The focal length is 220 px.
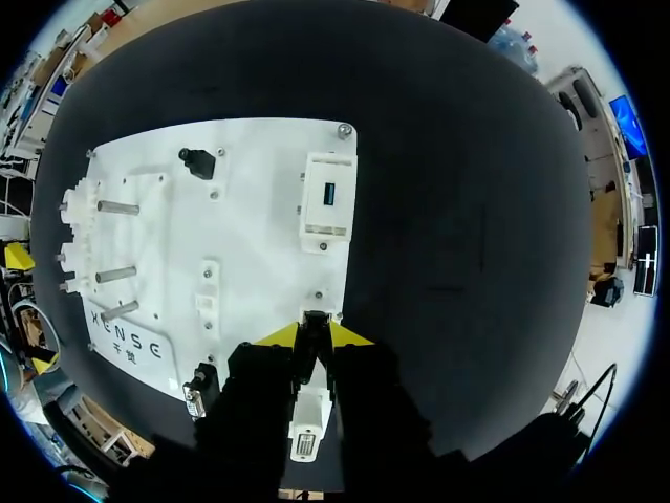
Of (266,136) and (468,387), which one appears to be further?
(468,387)

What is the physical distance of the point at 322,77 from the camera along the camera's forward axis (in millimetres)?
137

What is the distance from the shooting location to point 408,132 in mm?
145

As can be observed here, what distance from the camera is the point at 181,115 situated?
0.131 meters

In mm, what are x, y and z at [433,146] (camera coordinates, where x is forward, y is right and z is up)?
(147, 78, 81)

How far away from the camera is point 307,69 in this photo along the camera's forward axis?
13.6 centimetres

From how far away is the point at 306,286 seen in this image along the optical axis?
14.1cm

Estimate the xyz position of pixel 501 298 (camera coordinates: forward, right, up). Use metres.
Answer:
(0.160, 0.156, -0.044)

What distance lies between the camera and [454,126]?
0.480 feet

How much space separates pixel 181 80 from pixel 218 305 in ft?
0.710

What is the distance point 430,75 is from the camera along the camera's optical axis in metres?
0.142

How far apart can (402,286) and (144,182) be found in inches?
8.60

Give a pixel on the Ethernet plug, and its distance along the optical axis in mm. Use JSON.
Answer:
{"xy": [316, 328], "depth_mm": 109}

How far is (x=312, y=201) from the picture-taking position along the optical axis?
0.390 ft

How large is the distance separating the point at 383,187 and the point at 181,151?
12.8 cm

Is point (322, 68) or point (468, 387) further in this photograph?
point (468, 387)

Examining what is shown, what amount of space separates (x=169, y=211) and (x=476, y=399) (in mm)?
348
